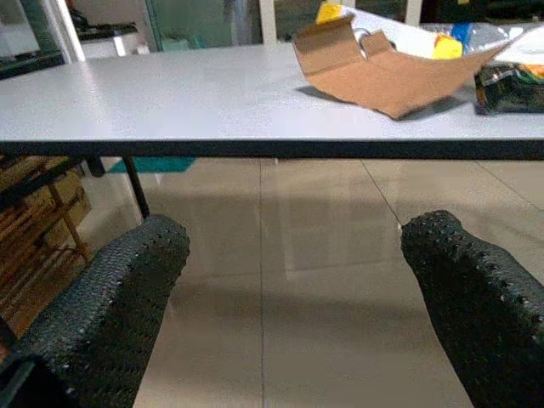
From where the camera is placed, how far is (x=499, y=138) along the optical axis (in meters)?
0.271

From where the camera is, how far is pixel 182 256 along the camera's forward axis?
0.323ft

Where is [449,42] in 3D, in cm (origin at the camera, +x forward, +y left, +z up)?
(47.6, -24.9, 21.7)

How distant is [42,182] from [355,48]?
761 millimetres

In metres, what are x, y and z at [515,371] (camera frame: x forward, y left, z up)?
(0.061, -0.044, -0.031)

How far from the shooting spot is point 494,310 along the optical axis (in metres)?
0.065

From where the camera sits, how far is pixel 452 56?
0.465 meters

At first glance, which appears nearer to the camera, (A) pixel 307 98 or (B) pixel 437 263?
(B) pixel 437 263

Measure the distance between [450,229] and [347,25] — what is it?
0.435m

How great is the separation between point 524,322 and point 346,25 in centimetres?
46.3

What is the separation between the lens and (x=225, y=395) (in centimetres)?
79.8

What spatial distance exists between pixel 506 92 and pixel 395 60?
0.161m

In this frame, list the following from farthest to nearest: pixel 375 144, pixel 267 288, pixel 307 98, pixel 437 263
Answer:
pixel 267 288 → pixel 307 98 → pixel 375 144 → pixel 437 263

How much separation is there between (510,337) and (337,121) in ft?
0.954

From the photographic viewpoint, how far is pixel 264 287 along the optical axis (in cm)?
104.8

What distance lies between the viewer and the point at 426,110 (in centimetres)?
33.7

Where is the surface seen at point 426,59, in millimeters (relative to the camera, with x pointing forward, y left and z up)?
(416, -189, 170)

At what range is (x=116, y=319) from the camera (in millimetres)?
63

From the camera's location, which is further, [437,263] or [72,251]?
[72,251]

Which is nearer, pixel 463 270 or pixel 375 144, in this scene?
pixel 463 270

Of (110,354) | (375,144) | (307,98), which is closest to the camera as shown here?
(110,354)

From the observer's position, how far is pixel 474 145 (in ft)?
0.912

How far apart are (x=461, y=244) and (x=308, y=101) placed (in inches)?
13.49
